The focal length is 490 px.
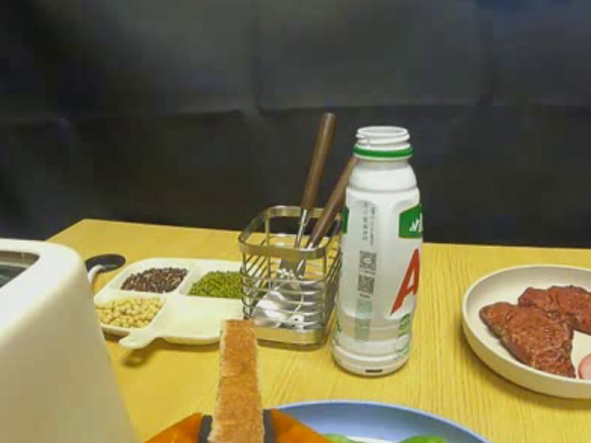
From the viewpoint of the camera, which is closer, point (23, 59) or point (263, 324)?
point (263, 324)

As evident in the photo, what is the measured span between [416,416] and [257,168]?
489mm

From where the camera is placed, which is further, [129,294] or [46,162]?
[46,162]

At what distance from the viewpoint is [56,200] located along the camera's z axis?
0.769 metres

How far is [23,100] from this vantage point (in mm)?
715

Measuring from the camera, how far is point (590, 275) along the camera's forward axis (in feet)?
1.423

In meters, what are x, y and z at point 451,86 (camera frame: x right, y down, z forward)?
(0.212, -0.204, 0.620)

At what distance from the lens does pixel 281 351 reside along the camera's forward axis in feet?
1.322

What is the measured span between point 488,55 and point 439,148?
165 mm

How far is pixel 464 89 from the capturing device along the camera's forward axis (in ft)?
2.028

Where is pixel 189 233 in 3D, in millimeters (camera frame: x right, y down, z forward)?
(-155, 20, 716)

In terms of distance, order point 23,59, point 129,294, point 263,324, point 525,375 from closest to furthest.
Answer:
point 525,375, point 263,324, point 129,294, point 23,59

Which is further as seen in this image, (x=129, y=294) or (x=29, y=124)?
(x=29, y=124)

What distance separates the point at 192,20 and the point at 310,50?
17.6 cm

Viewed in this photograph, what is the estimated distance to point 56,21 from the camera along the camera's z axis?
0.656 metres

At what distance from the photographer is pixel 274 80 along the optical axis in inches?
25.65

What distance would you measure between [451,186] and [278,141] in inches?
9.80

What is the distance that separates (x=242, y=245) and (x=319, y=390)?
0.145m

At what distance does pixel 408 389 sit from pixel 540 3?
0.587 meters

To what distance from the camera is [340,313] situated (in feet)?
1.193

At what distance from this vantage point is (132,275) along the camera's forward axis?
0.519m

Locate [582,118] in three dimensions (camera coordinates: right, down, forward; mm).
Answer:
(405, -162, 596)

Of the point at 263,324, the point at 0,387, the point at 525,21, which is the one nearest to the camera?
the point at 0,387
